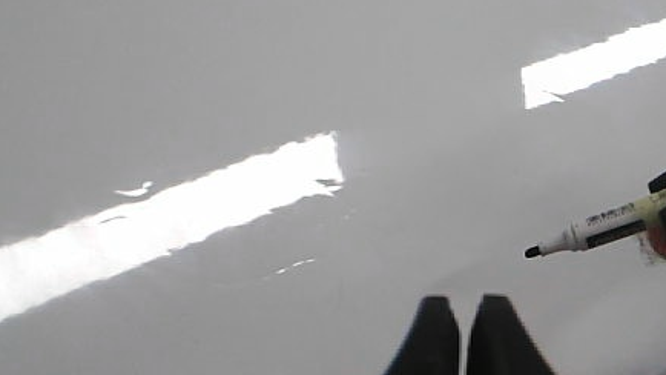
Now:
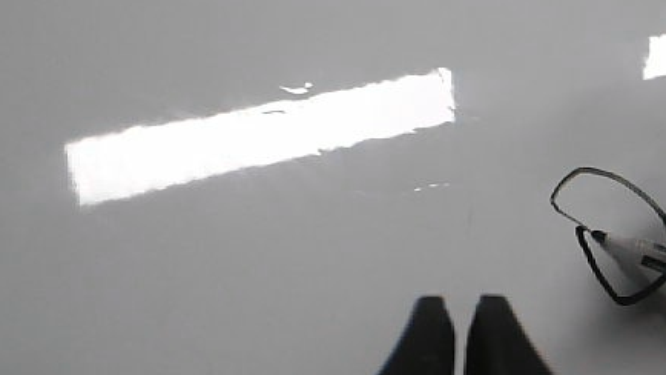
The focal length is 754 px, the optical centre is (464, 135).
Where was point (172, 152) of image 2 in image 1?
[2, 282]
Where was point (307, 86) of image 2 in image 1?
[147, 186]
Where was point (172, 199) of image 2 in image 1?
[8, 332]
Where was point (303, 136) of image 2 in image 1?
[149, 238]
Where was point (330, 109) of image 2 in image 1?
[177, 205]
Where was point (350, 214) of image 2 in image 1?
[212, 310]
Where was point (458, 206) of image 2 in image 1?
[327, 280]
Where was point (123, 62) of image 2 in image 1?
out of view
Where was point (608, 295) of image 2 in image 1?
hidden
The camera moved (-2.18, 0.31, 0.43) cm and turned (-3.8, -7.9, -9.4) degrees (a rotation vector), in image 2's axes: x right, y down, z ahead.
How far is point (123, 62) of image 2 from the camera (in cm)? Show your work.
In image 1: out of view, so can't triangulate
Depth by eye ≈ 35.4 cm
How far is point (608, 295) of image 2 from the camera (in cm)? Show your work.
In image 1: hidden, so can't triangulate
Depth by eye ≈ 41.6 cm
